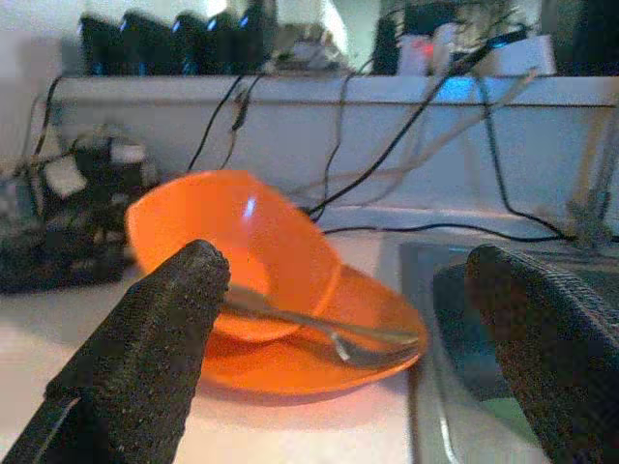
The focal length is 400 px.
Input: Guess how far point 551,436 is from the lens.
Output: 0.069 m
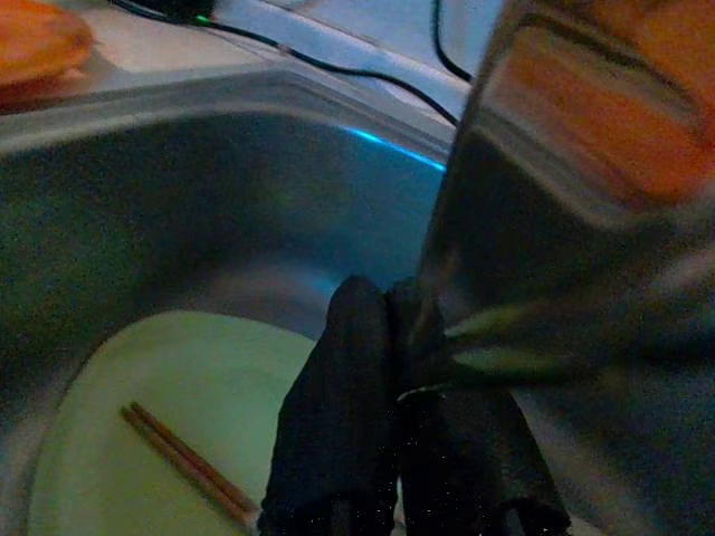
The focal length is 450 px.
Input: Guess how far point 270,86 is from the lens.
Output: 0.383 m
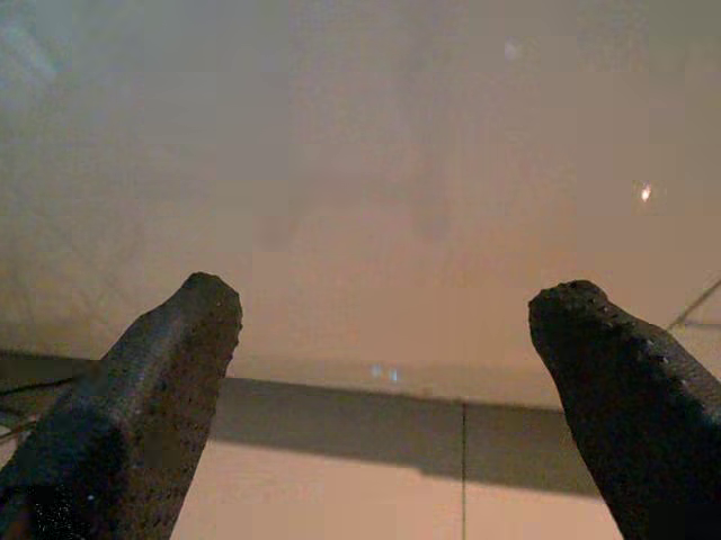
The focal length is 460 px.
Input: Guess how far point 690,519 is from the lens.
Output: 0.060 m
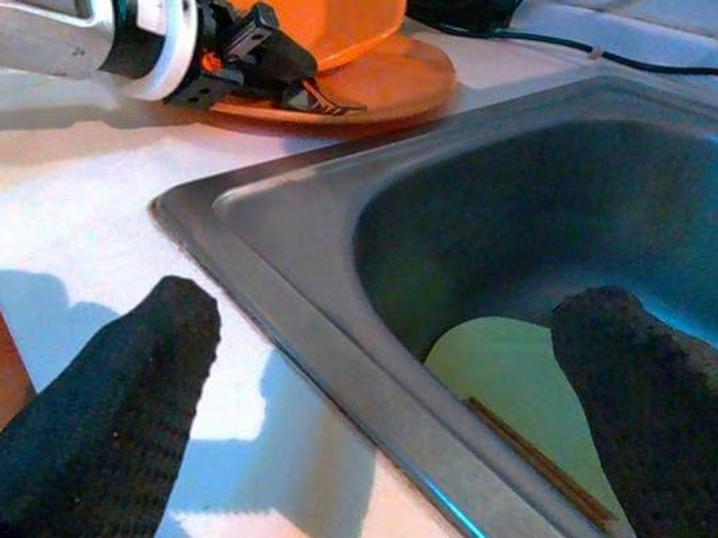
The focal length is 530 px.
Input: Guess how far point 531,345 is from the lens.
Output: 0.404 m
